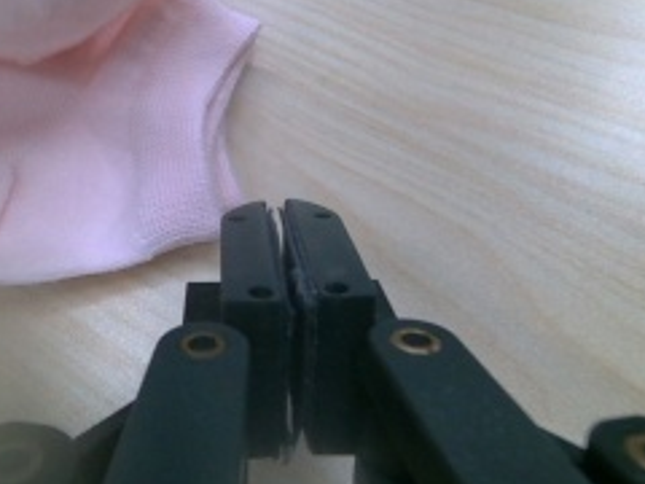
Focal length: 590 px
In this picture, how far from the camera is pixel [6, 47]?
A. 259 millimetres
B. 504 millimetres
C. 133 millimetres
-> C.
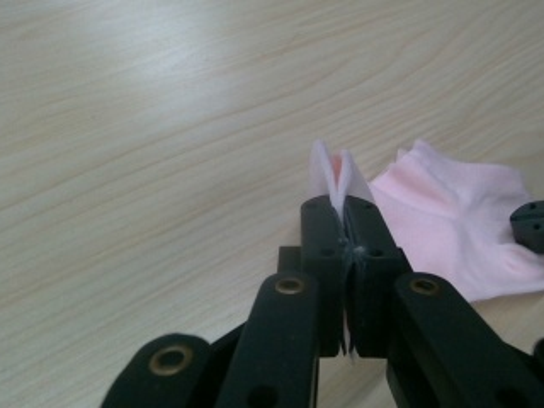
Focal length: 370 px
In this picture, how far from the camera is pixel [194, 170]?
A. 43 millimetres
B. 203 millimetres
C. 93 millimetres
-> B.
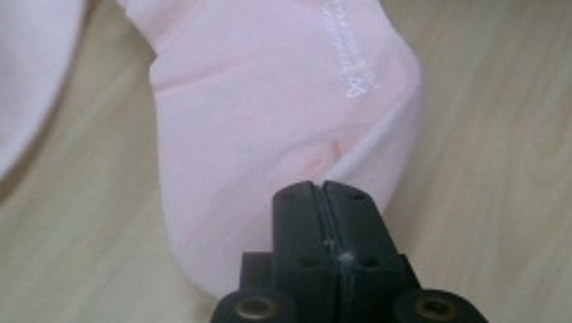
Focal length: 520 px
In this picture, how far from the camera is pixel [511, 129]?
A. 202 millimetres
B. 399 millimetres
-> A.
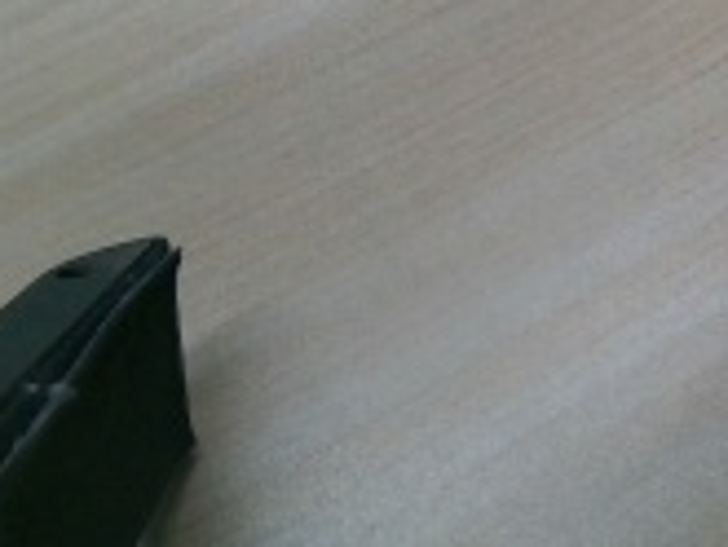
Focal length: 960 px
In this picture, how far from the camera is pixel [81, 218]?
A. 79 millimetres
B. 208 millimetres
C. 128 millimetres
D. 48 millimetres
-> C.
